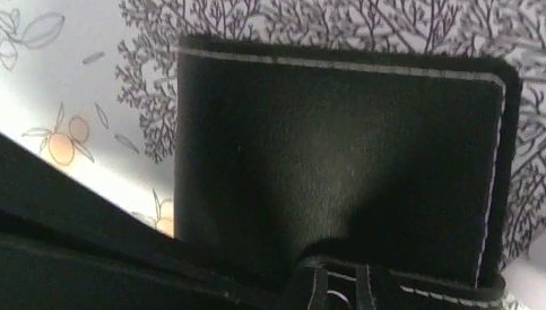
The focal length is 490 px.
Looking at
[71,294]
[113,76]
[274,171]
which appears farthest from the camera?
[113,76]

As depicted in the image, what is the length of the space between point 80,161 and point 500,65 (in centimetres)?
12.8

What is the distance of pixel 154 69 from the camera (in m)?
0.14

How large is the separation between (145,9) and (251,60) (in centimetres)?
4.8

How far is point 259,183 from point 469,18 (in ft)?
0.19

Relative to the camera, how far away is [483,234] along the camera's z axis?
8.9 centimetres

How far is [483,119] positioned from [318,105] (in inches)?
1.28

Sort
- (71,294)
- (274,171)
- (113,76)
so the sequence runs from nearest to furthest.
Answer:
(71,294), (274,171), (113,76)

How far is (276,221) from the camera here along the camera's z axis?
0.362 ft

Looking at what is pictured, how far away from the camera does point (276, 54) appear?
0.331ft

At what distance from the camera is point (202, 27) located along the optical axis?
12.7cm

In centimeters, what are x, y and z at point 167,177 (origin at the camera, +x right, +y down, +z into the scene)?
(-2.9, 0.6, 14.3)

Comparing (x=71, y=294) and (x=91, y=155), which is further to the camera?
(x=91, y=155)

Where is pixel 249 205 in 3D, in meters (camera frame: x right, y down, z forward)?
(-0.005, 0.011, 0.113)

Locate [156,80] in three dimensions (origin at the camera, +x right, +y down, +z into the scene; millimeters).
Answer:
(-32, -21, 138)

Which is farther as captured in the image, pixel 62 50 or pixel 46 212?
pixel 62 50

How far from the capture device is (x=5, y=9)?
0.16 m

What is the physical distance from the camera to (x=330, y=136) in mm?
98

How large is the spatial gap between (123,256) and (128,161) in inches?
2.46

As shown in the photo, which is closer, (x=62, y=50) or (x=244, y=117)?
(x=244, y=117)

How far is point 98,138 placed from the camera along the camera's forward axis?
0.15 meters

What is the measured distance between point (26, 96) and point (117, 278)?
10.5 centimetres

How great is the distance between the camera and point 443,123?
0.09 meters
